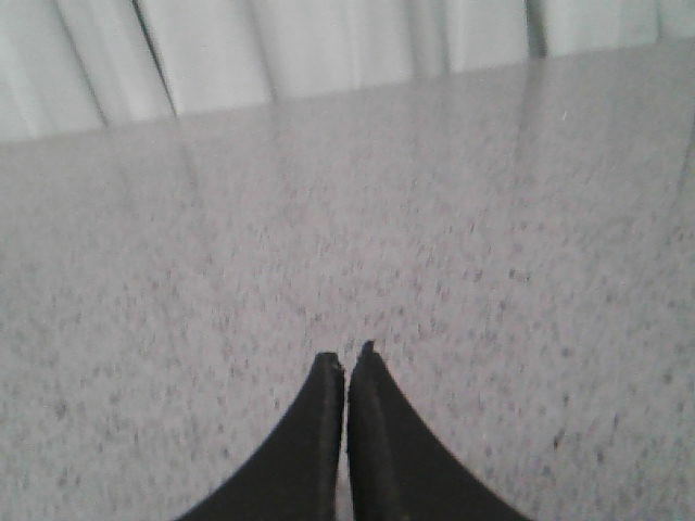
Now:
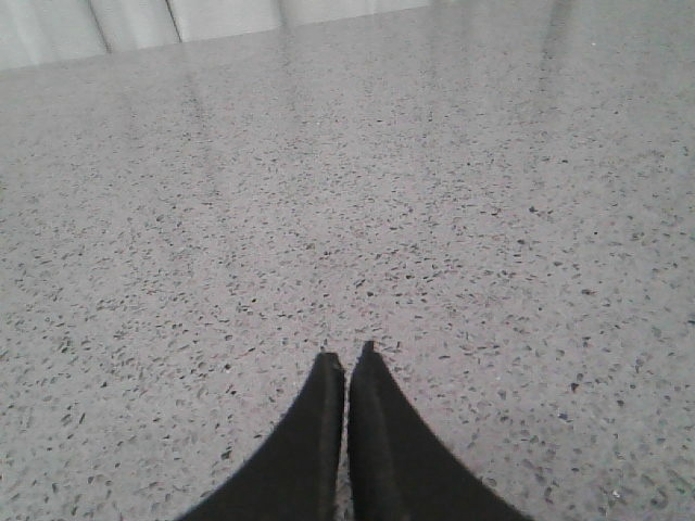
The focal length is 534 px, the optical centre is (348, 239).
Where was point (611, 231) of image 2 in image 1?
[587, 294]
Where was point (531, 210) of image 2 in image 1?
[510, 274]
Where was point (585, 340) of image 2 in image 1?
[565, 398]
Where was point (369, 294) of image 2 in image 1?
hidden
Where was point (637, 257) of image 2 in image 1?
[612, 319]
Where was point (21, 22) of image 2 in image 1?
[22, 97]
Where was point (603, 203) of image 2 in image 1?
[577, 266]
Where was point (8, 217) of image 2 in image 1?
[5, 286]
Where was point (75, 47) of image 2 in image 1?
[74, 120]
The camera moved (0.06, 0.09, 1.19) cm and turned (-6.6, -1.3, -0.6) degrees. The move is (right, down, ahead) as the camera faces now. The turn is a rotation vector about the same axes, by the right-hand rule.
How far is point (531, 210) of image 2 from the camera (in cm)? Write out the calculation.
Match in image 1: (510, 274)
Lens distortion: small
Without the rotation = (510, 274) rotated by (6.6, 1.3, 0.6) degrees = (523, 214)
Shift in x = 523 − 531 = -8 px, too small to triangulate
Depth by eye ≈ 23.2 cm
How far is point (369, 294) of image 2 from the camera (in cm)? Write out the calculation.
Match in image 1: hidden, so can't triangulate
Depth by eye ≈ 19.9 cm
